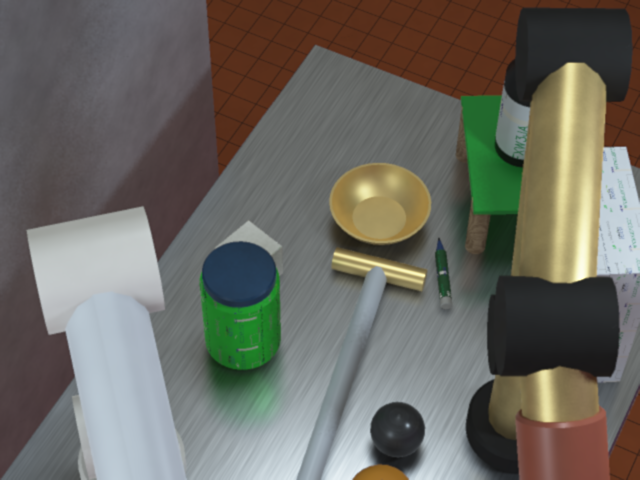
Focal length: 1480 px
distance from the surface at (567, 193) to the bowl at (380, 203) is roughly 2.1 feet
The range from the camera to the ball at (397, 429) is 5.1 feet.
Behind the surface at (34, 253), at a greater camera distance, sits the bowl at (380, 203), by 2.2 feet.
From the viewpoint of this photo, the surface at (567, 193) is 3.9 feet away.
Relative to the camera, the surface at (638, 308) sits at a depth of 5.1 feet.
